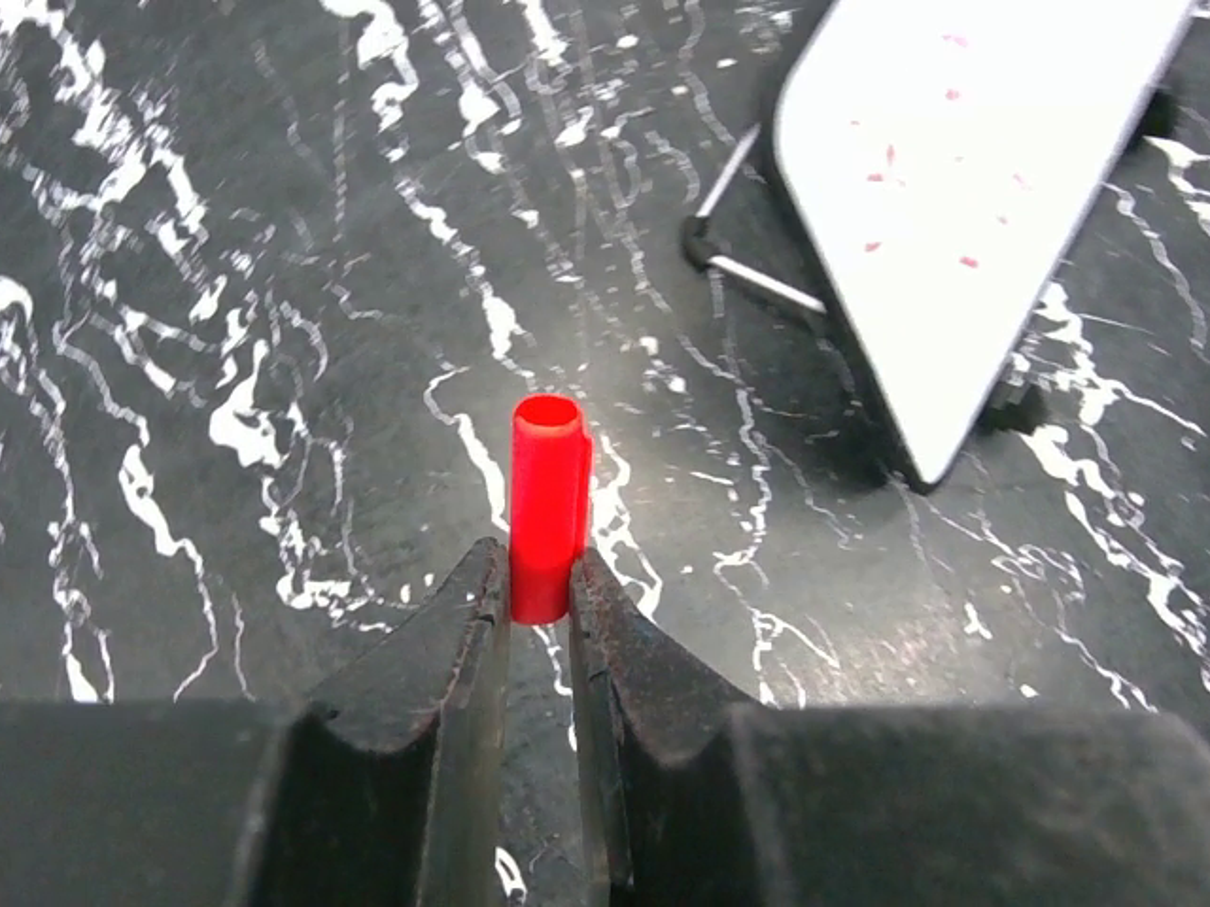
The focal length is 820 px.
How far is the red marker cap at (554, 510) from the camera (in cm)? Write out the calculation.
Actual size ≈ 1.2 cm
Edges: (510, 509), (586, 511)
Apparent size = √((586 - 510)² + (511 - 509)²) = 76 px
Depth = focal length × actual size / apparent size = 820 × 1.2 / 76 = 12.9 cm
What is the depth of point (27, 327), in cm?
37.6
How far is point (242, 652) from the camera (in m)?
0.35
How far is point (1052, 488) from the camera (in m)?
0.35
